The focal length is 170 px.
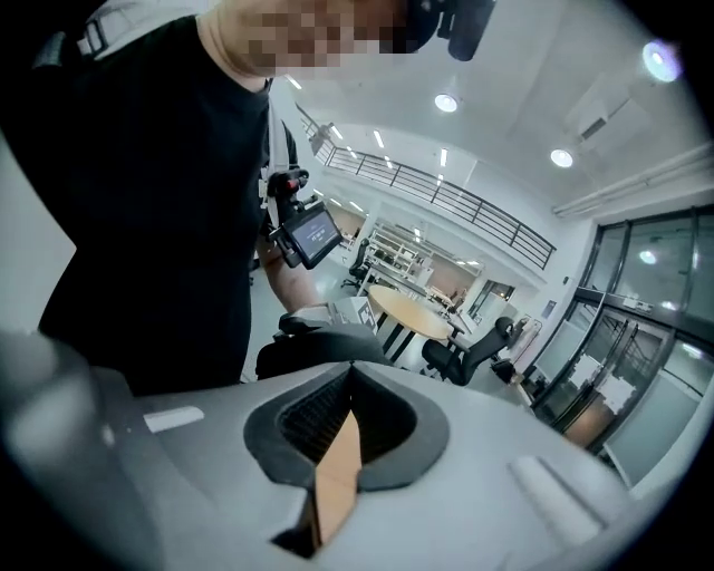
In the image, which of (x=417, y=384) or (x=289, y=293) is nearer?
(x=417, y=384)

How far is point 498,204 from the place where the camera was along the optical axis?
9.888 ft

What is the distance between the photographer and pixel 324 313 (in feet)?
0.69

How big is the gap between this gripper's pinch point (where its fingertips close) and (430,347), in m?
1.72

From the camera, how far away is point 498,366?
254.1 cm

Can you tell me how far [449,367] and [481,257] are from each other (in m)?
3.43

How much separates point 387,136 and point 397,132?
305 millimetres

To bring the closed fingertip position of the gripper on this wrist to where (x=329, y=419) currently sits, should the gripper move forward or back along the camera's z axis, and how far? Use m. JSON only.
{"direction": "back", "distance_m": 0.025}

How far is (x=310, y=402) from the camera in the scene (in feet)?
0.22

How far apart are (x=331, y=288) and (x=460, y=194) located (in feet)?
12.03

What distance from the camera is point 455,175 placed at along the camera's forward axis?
3450mm

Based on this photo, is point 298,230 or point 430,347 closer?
point 298,230

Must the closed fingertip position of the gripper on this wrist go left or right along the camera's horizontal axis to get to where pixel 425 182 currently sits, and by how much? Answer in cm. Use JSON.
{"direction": "right", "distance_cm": 175.1}

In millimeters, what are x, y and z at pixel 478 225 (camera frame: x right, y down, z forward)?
(2771, -1174, 3211)

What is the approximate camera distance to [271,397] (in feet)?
0.19

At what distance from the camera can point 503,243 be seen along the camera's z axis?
300.0 cm

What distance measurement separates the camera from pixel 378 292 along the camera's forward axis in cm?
172.2

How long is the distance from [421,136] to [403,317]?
4.35m

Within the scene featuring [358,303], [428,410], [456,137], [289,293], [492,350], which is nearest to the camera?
[428,410]

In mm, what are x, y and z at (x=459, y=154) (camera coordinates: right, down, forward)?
(2493, -2957, 3112)

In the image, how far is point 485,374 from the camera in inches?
97.21

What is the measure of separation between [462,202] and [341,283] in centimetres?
337.3

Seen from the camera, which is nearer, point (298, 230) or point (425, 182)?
point (298, 230)

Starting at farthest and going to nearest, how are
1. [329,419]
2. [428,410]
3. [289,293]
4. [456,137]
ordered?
[456,137] > [289,293] > [329,419] > [428,410]

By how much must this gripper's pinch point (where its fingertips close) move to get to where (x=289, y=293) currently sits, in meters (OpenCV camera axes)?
(-0.126, -0.021, 0.224)

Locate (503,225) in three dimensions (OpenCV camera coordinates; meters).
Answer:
(3.370, -1.182, 2.994)

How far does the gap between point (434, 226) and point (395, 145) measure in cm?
242.8
